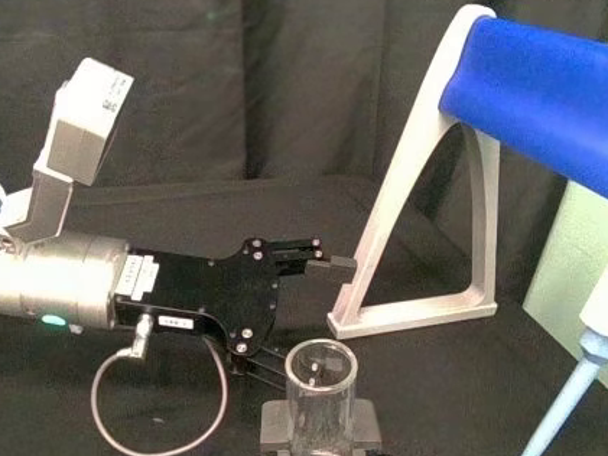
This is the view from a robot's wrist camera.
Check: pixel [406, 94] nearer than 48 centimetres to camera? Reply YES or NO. NO
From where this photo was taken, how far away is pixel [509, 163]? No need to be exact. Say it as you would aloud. eighty-five centimetres
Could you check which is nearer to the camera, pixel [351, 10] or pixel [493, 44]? pixel [493, 44]
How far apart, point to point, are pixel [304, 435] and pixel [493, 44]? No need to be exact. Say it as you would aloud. thirty-two centimetres
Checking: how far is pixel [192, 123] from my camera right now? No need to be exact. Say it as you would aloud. seventy-five centimetres
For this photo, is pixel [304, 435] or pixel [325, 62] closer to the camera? pixel [304, 435]
